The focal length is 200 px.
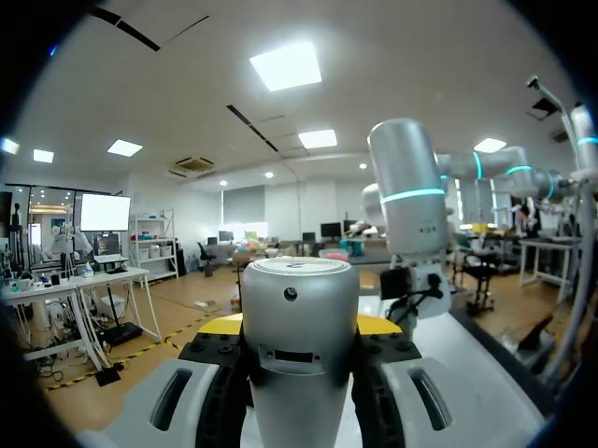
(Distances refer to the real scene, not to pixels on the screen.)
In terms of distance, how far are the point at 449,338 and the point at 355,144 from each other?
3.754m

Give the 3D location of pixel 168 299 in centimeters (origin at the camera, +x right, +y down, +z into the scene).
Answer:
(-222.3, 112.5, 257.1)

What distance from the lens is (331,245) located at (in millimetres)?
4743

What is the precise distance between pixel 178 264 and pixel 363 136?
16.488 ft

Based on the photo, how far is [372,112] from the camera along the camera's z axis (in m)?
2.337

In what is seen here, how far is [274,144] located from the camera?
3.354 metres

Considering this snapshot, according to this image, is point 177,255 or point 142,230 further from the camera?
point 177,255

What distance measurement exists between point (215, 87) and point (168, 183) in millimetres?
3621

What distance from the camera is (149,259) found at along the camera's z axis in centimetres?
320.8

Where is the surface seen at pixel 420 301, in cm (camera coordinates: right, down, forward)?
(14.7, 9.0, 20.8)

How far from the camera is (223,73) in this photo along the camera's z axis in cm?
139.7

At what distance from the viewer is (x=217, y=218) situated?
567.3 cm

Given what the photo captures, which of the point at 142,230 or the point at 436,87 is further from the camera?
the point at 142,230

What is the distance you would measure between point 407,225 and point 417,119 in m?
3.168

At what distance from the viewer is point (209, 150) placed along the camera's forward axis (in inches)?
125.79

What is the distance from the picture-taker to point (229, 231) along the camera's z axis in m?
5.400

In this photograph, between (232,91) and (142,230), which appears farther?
(142,230)

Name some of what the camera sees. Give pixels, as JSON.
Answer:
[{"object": "probe", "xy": [299, 308]}]
